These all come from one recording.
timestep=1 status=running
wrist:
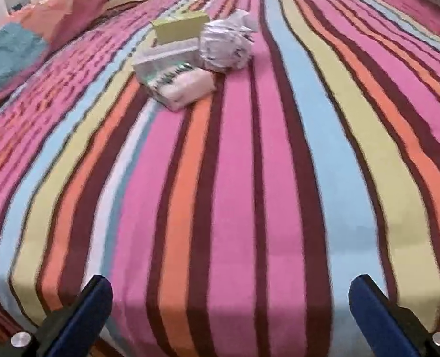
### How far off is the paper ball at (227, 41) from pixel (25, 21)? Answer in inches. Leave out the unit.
27.2

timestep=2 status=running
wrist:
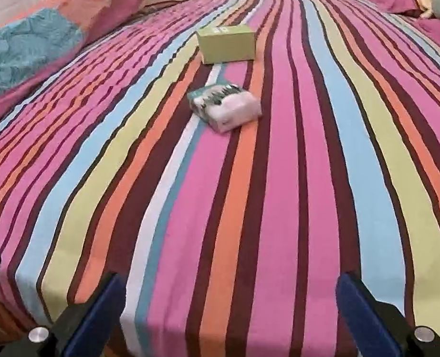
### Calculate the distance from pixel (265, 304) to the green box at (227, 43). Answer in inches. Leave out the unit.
14.8

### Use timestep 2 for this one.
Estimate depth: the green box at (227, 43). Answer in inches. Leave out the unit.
16.2

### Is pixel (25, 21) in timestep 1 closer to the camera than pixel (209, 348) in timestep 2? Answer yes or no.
No.

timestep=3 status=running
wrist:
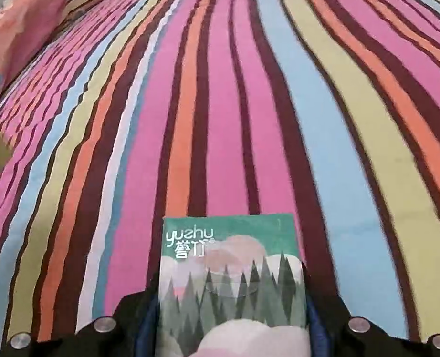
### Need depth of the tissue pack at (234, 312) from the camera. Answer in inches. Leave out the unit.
3.4

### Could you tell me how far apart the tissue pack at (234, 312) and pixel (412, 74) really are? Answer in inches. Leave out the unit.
9.8

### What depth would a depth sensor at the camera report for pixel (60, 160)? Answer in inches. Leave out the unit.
10.5

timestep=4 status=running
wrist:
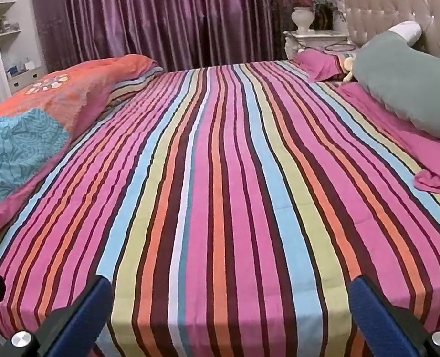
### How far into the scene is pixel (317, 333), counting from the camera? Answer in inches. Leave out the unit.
11.7

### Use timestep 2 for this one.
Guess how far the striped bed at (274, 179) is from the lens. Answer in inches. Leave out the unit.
9.1

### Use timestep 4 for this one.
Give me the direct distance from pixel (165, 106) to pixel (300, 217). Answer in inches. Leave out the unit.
29.2

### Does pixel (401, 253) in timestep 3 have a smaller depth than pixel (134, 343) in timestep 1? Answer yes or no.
Yes.

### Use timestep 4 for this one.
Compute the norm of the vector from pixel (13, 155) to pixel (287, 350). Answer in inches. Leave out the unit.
29.6

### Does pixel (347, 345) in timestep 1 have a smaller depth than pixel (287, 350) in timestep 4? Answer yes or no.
Yes.

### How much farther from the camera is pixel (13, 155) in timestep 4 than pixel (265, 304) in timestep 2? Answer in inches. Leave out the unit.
18.2

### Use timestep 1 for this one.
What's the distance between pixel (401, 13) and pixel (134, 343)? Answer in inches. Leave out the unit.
30.4

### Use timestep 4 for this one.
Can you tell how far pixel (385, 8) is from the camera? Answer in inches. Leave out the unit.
41.5

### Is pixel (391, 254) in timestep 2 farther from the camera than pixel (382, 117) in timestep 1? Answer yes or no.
No.

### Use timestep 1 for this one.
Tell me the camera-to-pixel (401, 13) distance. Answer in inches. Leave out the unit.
19.9

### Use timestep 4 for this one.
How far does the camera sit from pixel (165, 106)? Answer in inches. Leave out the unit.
40.2

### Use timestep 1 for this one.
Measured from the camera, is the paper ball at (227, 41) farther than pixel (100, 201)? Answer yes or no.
Yes.

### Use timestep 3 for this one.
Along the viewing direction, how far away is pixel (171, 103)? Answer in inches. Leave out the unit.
10.4

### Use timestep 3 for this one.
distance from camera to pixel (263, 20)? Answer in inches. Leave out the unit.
13.2

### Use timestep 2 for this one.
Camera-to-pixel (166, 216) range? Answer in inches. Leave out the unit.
8.5

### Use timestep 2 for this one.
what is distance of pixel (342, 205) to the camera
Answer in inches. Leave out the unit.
7.9

